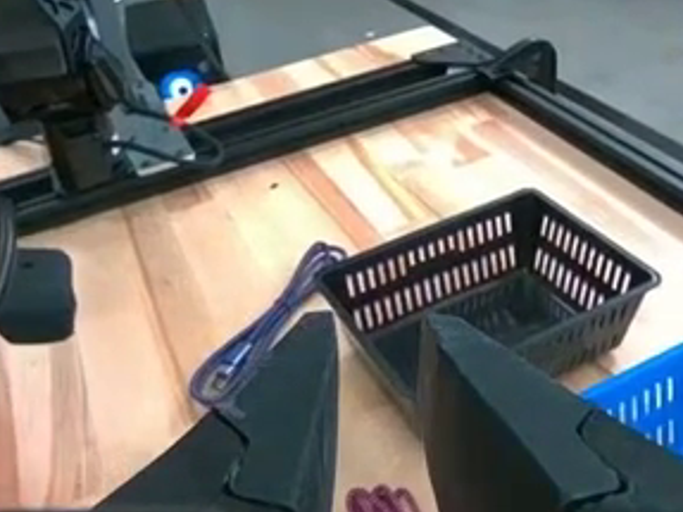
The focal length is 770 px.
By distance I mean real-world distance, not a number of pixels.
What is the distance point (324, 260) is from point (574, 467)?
464 mm

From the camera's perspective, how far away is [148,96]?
26.93 inches

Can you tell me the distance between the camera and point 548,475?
0.218 feet

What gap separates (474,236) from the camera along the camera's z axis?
1.570ft

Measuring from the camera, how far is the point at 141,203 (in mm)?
634

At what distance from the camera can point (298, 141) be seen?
0.671 metres

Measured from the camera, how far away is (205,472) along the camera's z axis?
6.4 centimetres

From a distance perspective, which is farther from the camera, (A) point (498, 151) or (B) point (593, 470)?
(A) point (498, 151)

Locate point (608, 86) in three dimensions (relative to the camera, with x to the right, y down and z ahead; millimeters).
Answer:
(880, -561, 2565)

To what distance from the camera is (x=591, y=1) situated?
10.416 ft

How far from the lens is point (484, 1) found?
10.903 ft

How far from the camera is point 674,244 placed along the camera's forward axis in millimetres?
512

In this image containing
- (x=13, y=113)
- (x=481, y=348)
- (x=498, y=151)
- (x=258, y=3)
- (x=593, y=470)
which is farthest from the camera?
(x=258, y=3)

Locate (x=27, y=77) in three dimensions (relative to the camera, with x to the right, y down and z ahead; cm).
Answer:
(-22.1, -12.5, 53.1)

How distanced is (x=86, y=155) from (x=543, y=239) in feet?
1.173

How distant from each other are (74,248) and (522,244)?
333 mm

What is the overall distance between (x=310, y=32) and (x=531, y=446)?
329.9 cm

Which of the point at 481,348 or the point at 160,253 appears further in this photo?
the point at 160,253

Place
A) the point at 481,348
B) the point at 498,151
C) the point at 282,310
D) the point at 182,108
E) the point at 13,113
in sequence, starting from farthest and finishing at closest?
the point at 182,108
the point at 498,151
the point at 13,113
the point at 282,310
the point at 481,348

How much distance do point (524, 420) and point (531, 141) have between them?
1.940ft

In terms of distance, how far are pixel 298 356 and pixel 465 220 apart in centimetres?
39.1

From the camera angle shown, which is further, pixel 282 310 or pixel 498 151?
pixel 498 151

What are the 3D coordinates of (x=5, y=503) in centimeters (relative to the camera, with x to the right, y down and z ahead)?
(-17.6, 12.9, 40.5)
